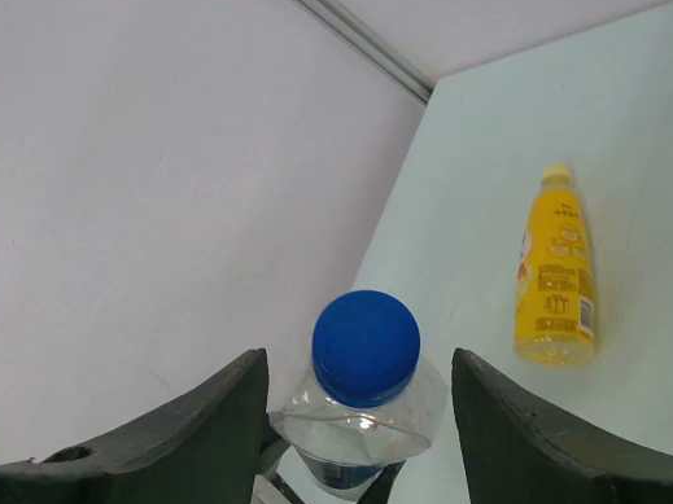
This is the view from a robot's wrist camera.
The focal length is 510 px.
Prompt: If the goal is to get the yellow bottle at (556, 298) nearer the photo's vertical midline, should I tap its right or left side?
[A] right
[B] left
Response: [A] right

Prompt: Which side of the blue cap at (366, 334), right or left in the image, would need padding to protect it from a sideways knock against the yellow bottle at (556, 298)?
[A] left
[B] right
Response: [B] right

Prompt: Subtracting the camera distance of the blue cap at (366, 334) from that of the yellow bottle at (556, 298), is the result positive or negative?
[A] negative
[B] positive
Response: [B] positive

